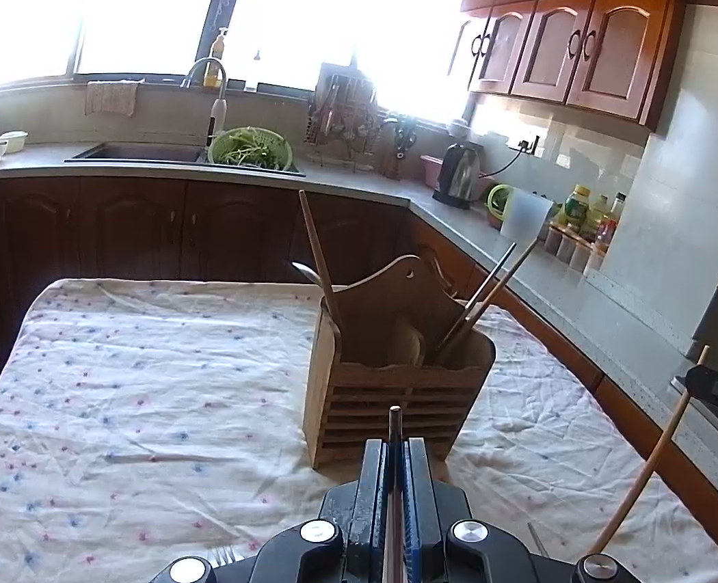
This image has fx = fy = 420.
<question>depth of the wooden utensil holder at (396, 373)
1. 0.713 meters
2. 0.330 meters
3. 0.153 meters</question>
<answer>2</answer>
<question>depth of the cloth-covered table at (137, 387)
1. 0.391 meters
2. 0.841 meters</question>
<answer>1</answer>
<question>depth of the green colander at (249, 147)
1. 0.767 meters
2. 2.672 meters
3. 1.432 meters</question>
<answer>3</answer>
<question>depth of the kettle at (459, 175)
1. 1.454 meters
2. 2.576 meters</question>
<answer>1</answer>
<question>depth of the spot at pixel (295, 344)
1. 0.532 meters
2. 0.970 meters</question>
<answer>1</answer>
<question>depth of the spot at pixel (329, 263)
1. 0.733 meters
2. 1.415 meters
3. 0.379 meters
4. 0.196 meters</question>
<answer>2</answer>
